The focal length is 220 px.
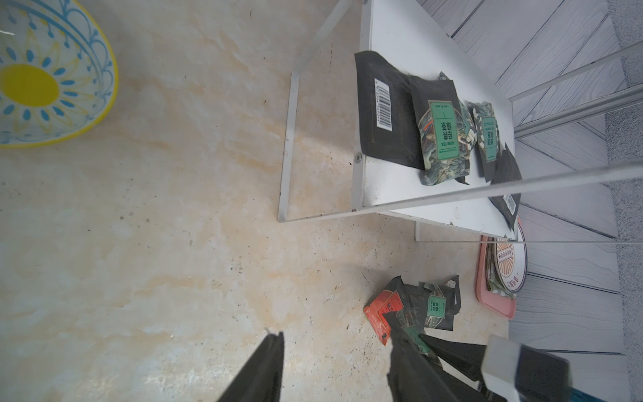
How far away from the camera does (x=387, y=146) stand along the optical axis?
172mm

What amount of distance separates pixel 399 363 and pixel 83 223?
0.27 meters

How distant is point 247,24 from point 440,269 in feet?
1.69

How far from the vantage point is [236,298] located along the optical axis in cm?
25.7

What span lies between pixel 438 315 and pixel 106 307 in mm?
490

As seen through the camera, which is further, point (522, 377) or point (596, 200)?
point (596, 200)

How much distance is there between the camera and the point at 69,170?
19.2 centimetres

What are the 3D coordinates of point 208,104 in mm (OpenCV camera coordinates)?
(-138, -116, 255)

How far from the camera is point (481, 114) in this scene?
0.854ft

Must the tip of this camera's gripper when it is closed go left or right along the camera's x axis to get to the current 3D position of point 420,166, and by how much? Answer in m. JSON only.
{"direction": "right", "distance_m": 0.079}

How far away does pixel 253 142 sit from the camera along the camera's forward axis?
0.28 m

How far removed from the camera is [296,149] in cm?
31.4

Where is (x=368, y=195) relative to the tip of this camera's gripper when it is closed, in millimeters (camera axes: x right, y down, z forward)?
(29, -62, 69)

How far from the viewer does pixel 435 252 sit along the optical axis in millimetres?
474

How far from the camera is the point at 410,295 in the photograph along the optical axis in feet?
1.34

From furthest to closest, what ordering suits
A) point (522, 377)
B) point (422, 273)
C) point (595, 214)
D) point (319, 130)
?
point (595, 214) > point (422, 273) > point (319, 130) > point (522, 377)

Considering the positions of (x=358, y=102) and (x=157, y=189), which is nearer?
(x=358, y=102)

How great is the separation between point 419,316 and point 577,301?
0.51 m

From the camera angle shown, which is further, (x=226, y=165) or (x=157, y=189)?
(x=226, y=165)

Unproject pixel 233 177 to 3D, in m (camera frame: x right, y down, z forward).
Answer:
(-0.113, -0.039, 0.265)

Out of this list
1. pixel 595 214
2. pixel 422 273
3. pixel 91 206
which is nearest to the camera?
pixel 91 206

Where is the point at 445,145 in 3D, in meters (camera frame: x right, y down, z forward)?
(0.105, -0.057, 0.204)

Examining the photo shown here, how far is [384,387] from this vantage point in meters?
0.37

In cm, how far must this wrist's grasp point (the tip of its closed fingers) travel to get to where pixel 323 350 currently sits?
25.2

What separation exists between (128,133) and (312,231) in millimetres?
219

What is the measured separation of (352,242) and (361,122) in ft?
0.72

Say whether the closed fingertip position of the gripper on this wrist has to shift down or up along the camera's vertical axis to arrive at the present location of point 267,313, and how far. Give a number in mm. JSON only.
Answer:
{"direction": "down", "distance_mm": 64}
